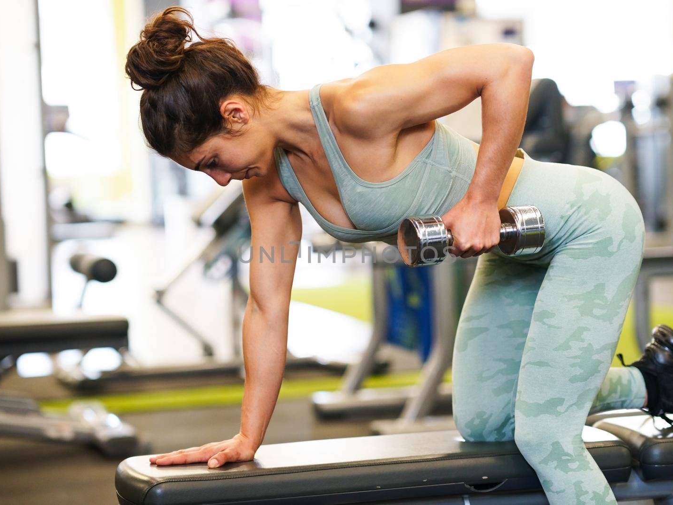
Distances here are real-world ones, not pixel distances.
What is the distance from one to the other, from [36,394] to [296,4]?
11.9 m

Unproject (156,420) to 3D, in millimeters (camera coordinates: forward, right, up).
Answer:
(6283, -785, -730)

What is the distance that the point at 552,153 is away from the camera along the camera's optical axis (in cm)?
581

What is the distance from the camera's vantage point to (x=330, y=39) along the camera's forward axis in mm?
15126

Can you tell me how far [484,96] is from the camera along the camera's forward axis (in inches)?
95.7

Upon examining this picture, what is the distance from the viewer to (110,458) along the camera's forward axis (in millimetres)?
5279

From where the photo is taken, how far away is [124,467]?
2678 mm

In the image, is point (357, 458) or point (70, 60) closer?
point (357, 458)

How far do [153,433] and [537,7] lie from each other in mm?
16795

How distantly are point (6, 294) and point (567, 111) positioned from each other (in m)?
3.58

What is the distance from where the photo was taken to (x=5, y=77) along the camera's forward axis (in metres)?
7.23

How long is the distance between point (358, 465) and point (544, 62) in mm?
19197

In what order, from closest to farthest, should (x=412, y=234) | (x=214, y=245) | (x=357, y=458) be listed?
(x=412, y=234) → (x=357, y=458) → (x=214, y=245)

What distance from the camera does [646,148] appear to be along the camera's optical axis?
12.2 metres

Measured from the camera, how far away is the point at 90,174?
24981 mm

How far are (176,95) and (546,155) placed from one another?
368 cm

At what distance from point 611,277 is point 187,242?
788cm

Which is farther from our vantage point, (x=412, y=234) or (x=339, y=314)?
(x=339, y=314)

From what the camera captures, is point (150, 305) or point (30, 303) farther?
point (150, 305)

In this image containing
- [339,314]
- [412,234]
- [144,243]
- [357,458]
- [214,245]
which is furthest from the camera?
[144,243]

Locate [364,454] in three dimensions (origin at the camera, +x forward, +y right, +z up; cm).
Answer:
(281, 5, -39)

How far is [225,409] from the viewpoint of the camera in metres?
6.56

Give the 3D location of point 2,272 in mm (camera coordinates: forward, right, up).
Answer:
(6658, -1543, -94)
